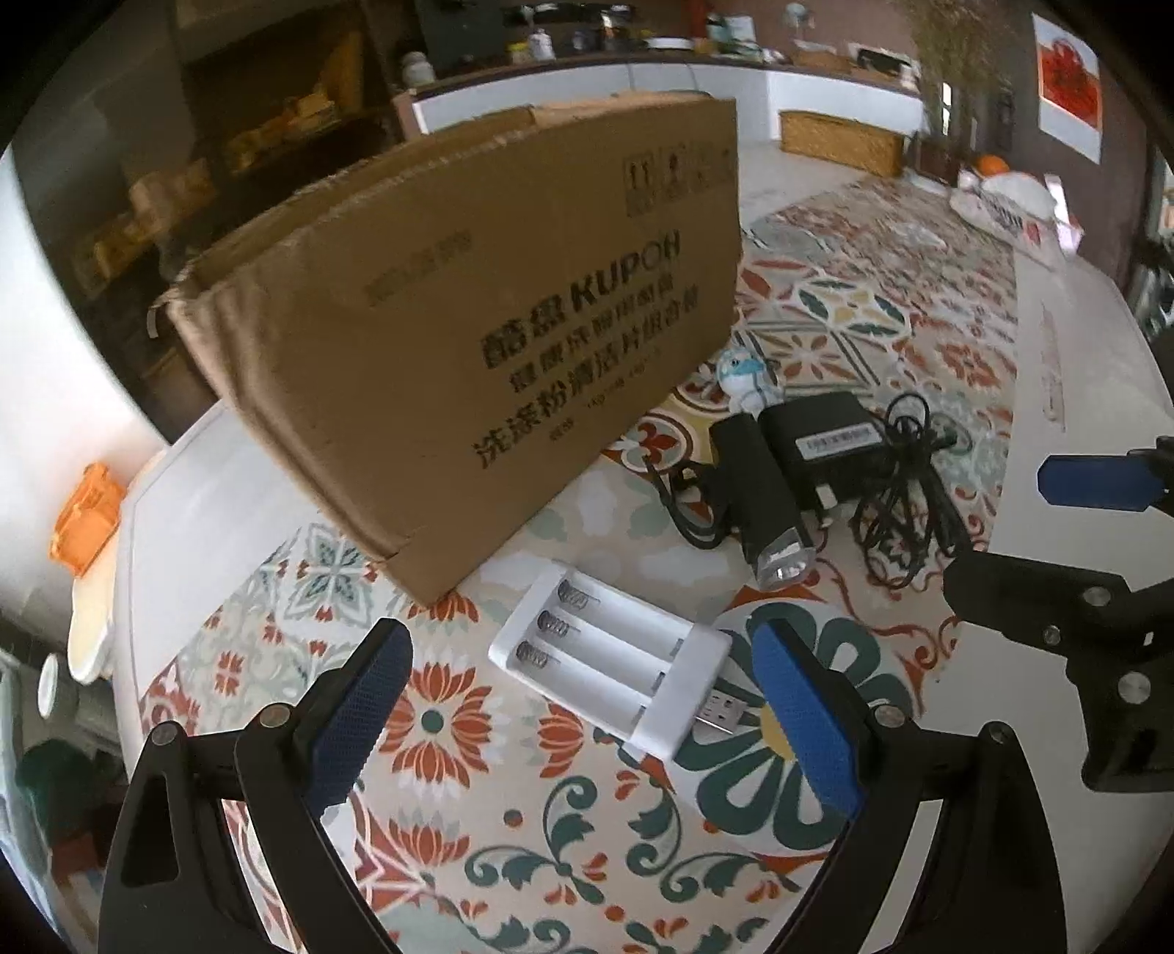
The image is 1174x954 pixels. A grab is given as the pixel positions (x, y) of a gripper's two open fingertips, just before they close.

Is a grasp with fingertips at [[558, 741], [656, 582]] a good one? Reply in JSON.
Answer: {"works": true}

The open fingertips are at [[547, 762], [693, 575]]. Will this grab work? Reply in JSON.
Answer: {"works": true}

